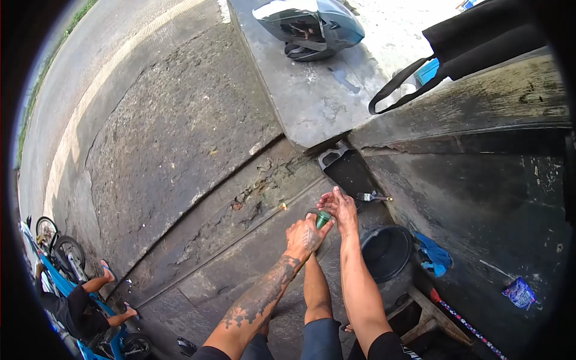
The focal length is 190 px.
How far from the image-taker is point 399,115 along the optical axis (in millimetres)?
377

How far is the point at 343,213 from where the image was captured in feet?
1.405

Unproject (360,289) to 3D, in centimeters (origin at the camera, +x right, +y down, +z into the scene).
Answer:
(13.4, 23.3, 32.1)

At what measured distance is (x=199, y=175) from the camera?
873 mm

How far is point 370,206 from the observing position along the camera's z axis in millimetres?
844

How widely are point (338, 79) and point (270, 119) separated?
373 millimetres

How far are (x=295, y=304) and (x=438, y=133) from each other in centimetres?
106.3

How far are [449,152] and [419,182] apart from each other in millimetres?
204

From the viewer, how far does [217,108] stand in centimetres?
85.7

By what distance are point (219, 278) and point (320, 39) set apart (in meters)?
1.278

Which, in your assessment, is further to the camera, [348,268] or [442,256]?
[442,256]

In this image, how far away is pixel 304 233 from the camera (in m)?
0.416

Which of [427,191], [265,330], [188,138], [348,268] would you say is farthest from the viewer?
[188,138]

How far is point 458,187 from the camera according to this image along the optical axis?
29.9 centimetres

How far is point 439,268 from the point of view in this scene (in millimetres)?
460

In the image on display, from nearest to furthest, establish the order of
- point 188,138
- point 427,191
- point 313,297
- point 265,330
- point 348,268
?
point 348,268 → point 427,191 → point 313,297 → point 265,330 → point 188,138

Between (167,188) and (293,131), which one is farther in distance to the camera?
(167,188)

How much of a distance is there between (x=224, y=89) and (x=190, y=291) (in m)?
1.216

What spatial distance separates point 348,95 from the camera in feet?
2.195

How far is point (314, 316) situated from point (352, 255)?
0.803 feet

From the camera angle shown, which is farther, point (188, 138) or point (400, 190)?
point (188, 138)

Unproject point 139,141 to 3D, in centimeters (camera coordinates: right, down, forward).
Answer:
(-100.7, -24.3, 84.4)

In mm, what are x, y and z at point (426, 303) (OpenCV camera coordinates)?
(752, 721, 683)
